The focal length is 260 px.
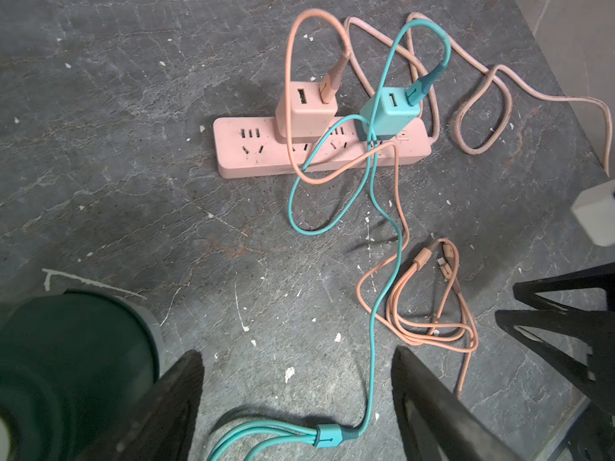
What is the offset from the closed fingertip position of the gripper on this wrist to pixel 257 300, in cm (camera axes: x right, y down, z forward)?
(-3.9, 0.9, 12.5)

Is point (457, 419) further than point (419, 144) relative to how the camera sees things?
No

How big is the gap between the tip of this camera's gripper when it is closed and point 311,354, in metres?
0.14

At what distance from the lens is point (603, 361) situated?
17.8 centimetres

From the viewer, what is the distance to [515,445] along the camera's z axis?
286 millimetres

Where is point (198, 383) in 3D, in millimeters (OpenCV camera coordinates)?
(-41, 53, 97)

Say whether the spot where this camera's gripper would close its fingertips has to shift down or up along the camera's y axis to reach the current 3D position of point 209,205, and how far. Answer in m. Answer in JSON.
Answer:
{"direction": "up", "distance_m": 0.068}

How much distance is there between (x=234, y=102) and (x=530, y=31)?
1.904 ft

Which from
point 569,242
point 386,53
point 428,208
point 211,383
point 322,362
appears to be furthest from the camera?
point 569,242

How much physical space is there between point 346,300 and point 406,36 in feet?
1.13

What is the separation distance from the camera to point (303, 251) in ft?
0.80

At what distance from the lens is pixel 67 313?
4.10 inches

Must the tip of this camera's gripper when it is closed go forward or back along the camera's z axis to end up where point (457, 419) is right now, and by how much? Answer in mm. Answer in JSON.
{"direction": "back", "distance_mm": 31}

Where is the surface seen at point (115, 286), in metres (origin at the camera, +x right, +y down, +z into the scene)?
(-0.144, 0.039, 0.189)

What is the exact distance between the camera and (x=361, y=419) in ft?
0.77

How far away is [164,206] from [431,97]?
344 mm

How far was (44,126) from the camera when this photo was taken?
0.19 meters

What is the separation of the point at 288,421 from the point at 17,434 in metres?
0.17

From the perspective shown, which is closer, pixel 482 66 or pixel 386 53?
pixel 386 53

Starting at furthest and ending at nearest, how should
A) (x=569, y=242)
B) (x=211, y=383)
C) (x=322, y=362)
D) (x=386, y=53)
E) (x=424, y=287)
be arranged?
1. (x=569, y=242)
2. (x=386, y=53)
3. (x=424, y=287)
4. (x=322, y=362)
5. (x=211, y=383)

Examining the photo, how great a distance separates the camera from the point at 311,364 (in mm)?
228

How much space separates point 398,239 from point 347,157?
0.326ft

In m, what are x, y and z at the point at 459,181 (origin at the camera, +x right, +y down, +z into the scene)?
(0.193, -0.059, 0.336)

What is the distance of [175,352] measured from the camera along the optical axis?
0.20 metres

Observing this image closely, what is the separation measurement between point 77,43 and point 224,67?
0.12 meters

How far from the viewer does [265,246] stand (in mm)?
233

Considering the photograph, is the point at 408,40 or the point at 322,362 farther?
the point at 408,40
